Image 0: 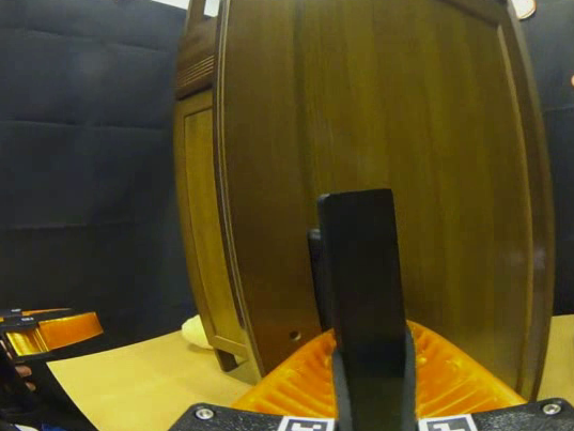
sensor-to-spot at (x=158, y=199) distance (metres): 1.22
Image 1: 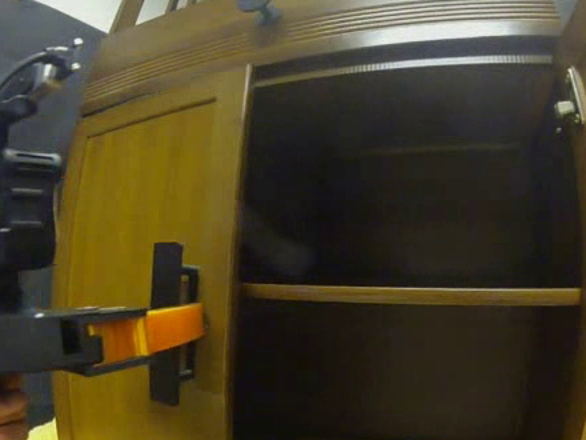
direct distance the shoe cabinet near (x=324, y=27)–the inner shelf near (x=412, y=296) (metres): 0.30
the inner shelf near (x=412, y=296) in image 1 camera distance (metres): 0.30
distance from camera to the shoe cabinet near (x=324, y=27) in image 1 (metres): 0.39
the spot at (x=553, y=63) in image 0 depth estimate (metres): 0.53
